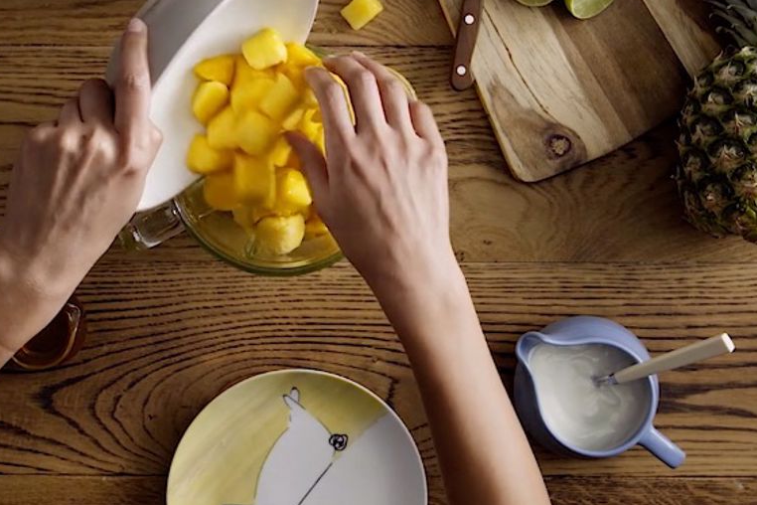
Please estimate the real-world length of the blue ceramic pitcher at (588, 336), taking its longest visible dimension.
about 0.14 meters
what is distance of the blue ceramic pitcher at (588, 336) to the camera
about 1.14 meters
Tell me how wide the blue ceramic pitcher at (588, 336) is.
about 0.10 meters
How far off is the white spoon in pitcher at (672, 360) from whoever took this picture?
about 1.08 meters
